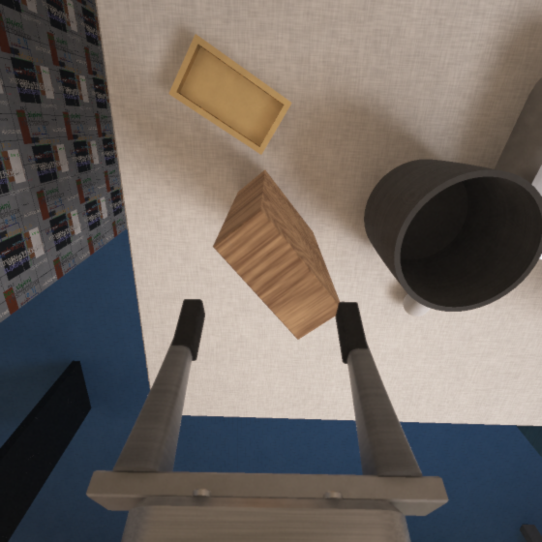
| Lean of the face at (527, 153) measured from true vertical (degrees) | 0 degrees |
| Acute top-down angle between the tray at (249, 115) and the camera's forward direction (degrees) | 58 degrees |
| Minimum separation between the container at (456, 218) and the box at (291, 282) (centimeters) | 4.9cm |
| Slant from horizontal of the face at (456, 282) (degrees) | 89 degrees |
